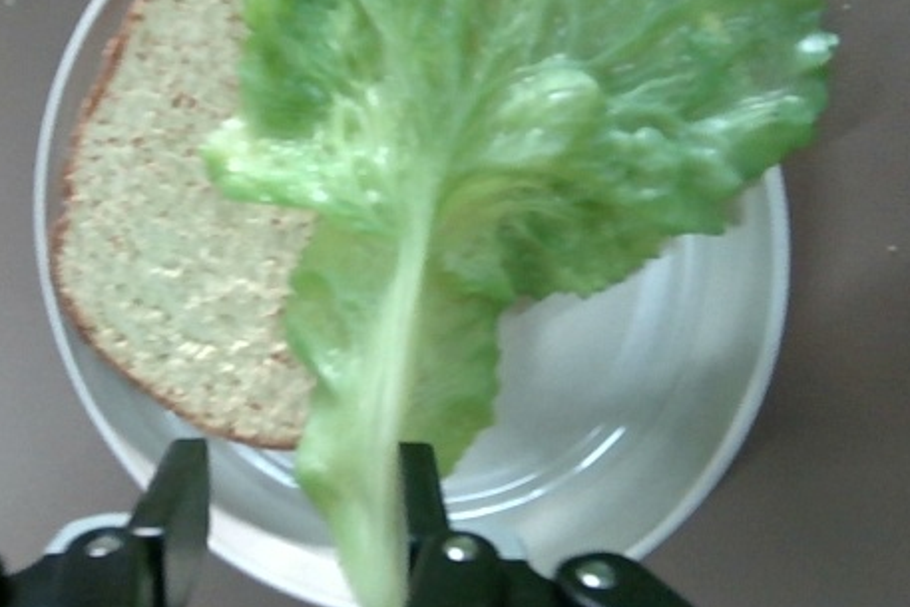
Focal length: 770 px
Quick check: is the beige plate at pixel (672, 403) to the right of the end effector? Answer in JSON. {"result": true}
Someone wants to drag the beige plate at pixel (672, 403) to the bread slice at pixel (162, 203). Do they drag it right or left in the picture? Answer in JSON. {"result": "left"}
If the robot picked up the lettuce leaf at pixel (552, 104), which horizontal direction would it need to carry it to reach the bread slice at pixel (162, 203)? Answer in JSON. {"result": "left"}
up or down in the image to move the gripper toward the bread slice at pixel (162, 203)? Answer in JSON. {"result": "up"}
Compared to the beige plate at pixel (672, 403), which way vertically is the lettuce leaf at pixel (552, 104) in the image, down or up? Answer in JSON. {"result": "up"}
